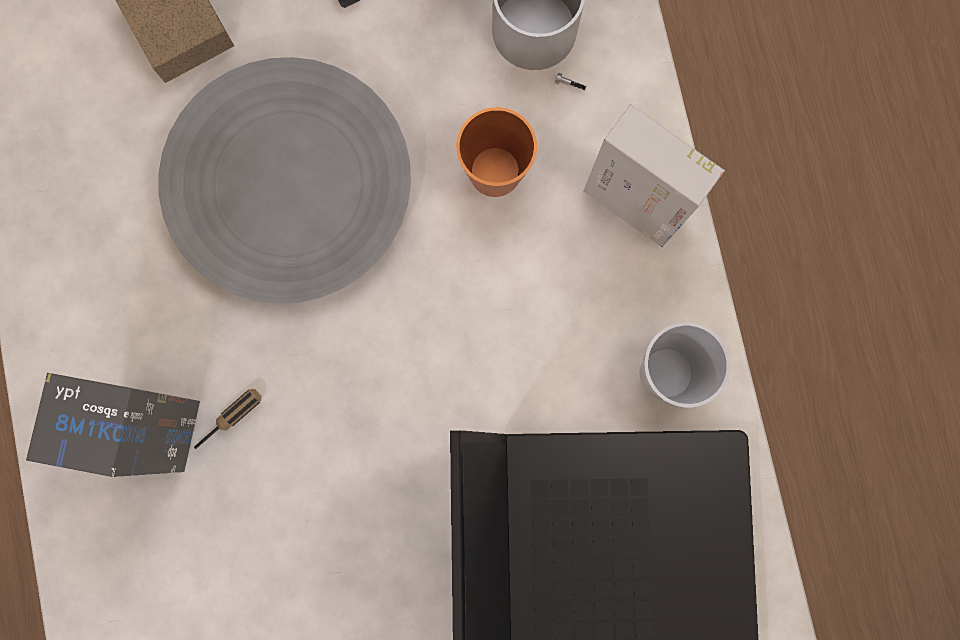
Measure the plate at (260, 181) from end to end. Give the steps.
Actual span ≈ 24.6 cm
Edge pixels: (159, 187), (410, 173)
Span in the image = √((410 - 159)² + (187 - 173)²) = 251 px
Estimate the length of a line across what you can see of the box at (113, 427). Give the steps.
Actual span ≈ 7.0 cm
Edge pixels: (104, 475), (121, 386)
Span in the image = √((121 - 104)² + (475 - 386)²) = 91 px
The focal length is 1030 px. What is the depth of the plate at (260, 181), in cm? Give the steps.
Depth = focal length × actual span / span in the image = 1030 × 24.6 / 251 = 100.9 cm
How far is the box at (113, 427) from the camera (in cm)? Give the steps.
Depth = focal length × actual span / span in the image = 1030 × 7.0 / 91 = 79.2 cm
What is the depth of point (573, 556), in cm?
97.2
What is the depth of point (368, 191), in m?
1.023
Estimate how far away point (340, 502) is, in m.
0.991
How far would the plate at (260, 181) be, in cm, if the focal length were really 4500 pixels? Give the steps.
Depth = focal length × actual span / span in the image = 4500 × 24.6 / 251 = 441.0 cm
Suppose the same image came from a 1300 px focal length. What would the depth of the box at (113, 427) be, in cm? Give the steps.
Depth = focal length × actual span / span in the image = 1300 × 7.0 / 91 = 100.0 cm
